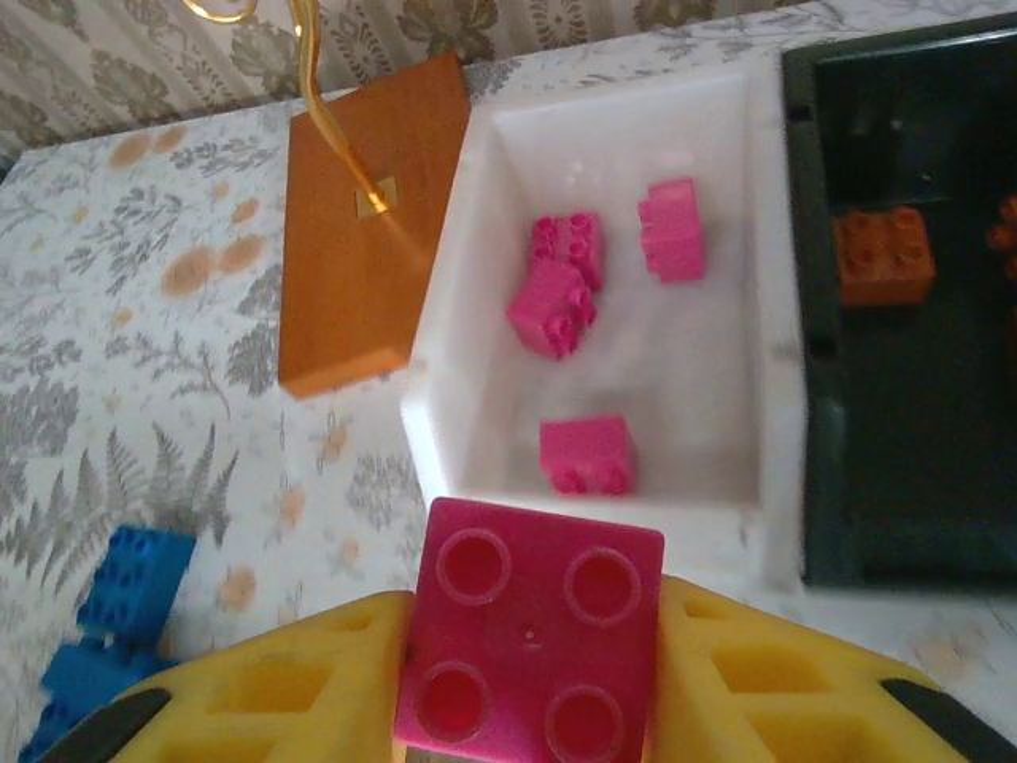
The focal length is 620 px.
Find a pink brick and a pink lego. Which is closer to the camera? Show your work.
Pink brick: at (552, 310), depth ≈ 25.9 cm
Pink lego: at (583, 452), depth ≈ 22.4 cm
Compare the depths: 22.4 < 25.9
Closer to the camera: pink lego
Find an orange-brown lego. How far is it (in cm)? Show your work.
Pixel: (884, 255)
Edge pixels: (881, 213), (888, 303)
Apparent span = sqrt((888 - 881)^2 + (303 - 213)^2) = 90 px
True span ≈ 3.5 cm
Depth = focal length * true span / apparent span = 620 * 3.5 / 90 = 24.1 cm
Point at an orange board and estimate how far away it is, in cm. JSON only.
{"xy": [355, 269], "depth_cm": 32.9}
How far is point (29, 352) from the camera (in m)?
0.42
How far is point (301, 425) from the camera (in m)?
0.32
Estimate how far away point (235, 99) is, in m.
0.49
